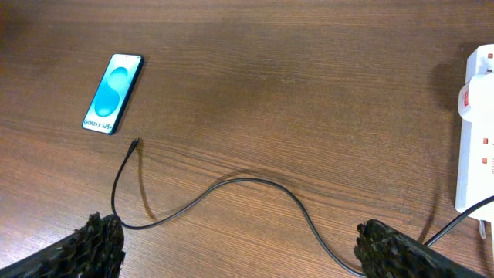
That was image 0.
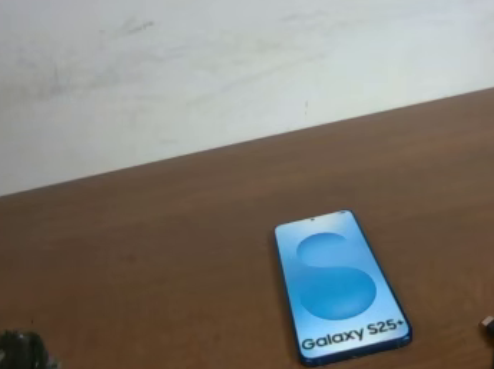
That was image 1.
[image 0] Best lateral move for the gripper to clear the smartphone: right.
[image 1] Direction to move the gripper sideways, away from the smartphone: left.
